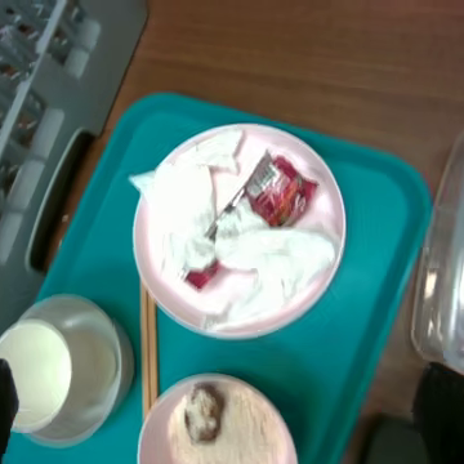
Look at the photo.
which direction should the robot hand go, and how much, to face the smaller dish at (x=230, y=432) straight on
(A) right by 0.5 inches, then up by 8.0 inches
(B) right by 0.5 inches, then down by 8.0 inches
B
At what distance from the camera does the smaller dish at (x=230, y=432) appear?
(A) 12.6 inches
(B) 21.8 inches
A
